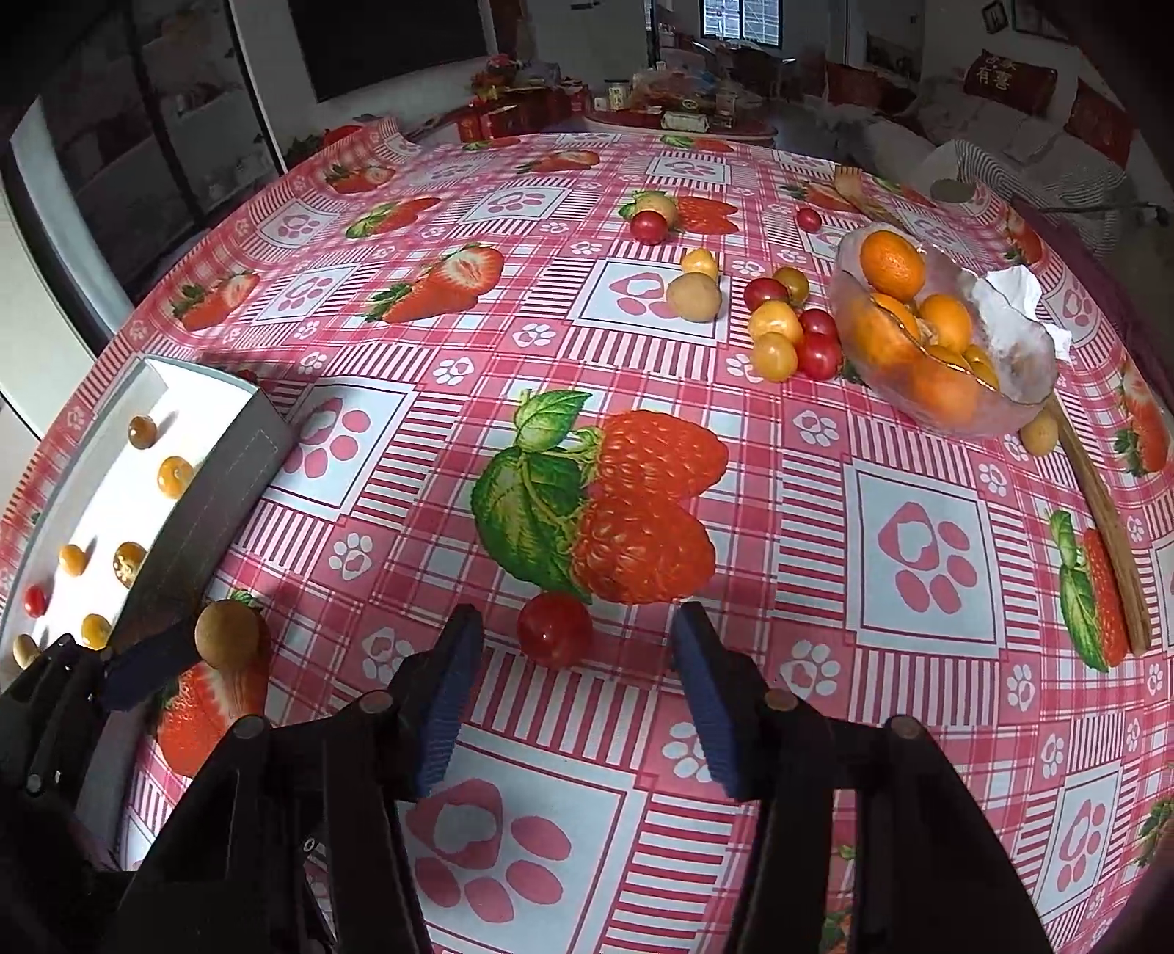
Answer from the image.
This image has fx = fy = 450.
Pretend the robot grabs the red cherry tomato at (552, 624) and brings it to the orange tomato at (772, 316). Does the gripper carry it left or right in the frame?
Right.

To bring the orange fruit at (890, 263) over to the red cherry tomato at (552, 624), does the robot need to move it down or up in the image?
Down.

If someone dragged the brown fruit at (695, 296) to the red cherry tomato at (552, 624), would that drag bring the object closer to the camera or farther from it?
Closer.

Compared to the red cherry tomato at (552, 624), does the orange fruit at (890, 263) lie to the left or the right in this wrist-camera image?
Right.

